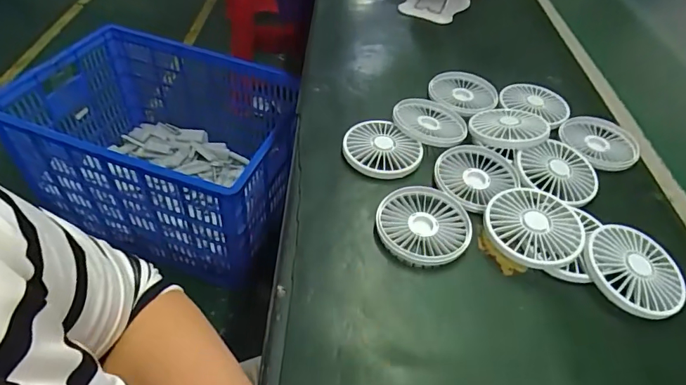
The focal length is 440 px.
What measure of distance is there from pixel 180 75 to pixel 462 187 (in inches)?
40.91

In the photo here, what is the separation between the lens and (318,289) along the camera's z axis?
369mm

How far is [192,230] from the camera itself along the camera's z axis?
104.0 cm

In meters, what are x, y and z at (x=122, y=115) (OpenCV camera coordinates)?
(-0.659, -0.230, 1.319)

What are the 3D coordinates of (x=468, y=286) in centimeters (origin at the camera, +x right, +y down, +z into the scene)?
(11.1, 8.3, 39.2)

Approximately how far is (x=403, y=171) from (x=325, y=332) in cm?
20.0

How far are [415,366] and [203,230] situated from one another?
2.600ft

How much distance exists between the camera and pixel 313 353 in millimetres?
327

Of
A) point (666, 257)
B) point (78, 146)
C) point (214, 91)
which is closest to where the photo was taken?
point (666, 257)

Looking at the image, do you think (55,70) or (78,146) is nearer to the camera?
(78,146)

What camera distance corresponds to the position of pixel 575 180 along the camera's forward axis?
1.539ft

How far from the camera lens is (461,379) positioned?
0.324m

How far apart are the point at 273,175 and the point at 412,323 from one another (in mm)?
798

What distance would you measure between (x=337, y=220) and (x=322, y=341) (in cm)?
12.5

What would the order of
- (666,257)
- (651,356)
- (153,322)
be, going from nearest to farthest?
(153,322), (651,356), (666,257)

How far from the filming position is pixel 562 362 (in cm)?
34.7

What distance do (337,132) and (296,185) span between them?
0.086m

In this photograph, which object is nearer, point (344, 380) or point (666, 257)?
point (344, 380)

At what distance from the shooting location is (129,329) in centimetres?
28.0

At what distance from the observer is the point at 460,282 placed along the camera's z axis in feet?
1.291

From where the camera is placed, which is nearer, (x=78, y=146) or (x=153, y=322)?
(x=153, y=322)

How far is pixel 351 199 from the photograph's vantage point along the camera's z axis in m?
0.447

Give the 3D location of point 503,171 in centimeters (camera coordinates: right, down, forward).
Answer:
(17.5, -2.3, 48.1)
